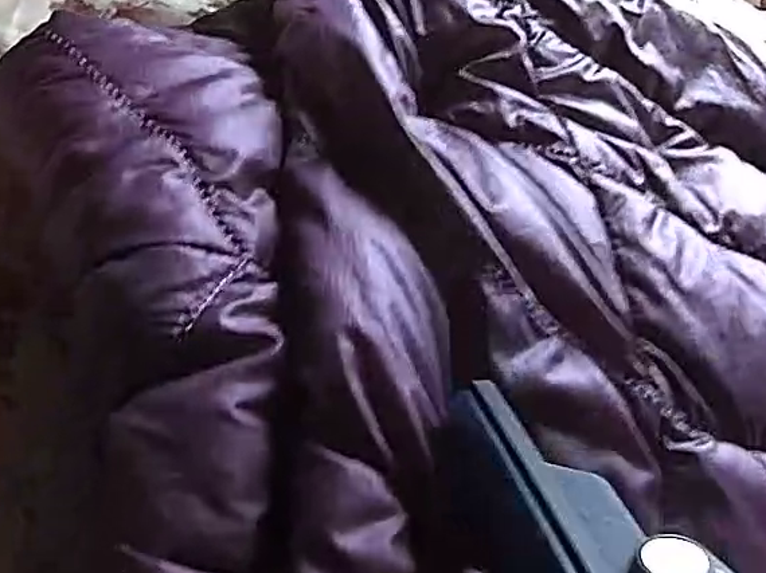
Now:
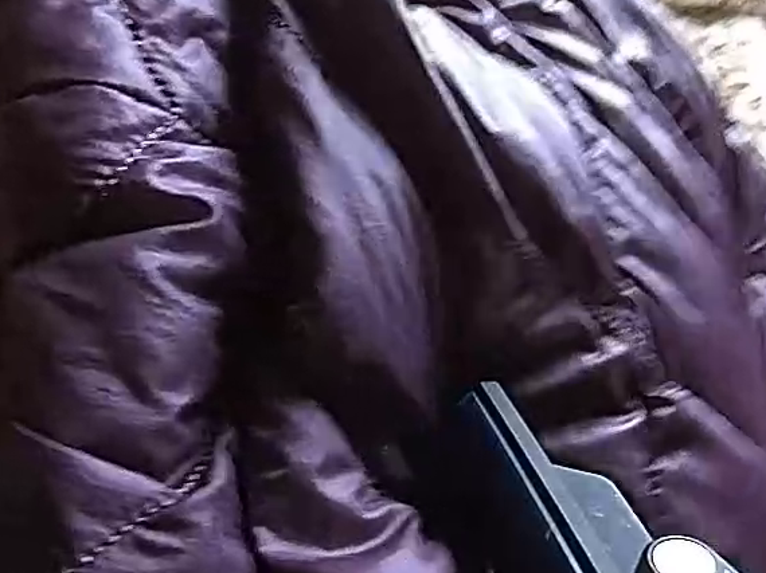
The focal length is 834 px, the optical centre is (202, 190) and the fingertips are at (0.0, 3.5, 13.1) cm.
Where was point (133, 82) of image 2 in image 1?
[203, 237]
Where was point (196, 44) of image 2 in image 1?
[260, 193]
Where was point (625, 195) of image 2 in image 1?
[651, 251]
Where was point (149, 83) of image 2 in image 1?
[219, 235]
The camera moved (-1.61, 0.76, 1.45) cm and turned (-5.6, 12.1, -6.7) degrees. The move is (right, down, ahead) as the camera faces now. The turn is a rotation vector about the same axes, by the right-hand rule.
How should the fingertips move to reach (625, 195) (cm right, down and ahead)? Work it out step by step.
In image 1: (651, 251)
Lens distortion: too large to triangulate
Depth by eye ≈ 14.6 cm
Right of the camera ≈ 8.1 cm
Down from the camera ≈ 0.1 cm
Offset = (right, down, depth) − fingertips = (8.1, 0.1, 14.6) − (0.0, 3.5, 13.1) = (8.1, -3.4, 1.5) cm
Between the fingers? no
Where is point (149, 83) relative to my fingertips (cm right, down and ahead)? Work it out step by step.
In image 1: (219, 235)
Lens distortion: small
Corrected for the turn = (219, 235) rotated by (5.6, -12.1, 6.7) degrees = (41, 145)
Disparity in x = 41 − 149 = -108 px
Pixels from centre = 41 − 202 = -161 px
Depth = (focal length × move right − pixels from centre × move ahead) ÷ disparity = (834 × (-1.61) − (-161) × 1.45) ÷ (-108) = (-1342.74 − (-233.45)) ÷ (-108) = -1109.29 ÷ (-108) = 10.3 cm
Right of the camera = (x − centre x) × depth ÷ focal length = (149 − 202) × 10.3 ÷ 834 = -0.7 cm
Down from the camera = (y − centre y) × depth ÷ focal length = (83 − 190) × 10.3 ÷ 834 = -1.3 cm
Offset = (right, down, depth) − fingertips = (-0.7, -1.3, 10.3) − (0.0, 3.5, 13.1) = (-0.7, -4.8, -2.8) cm
Between the fingers? no
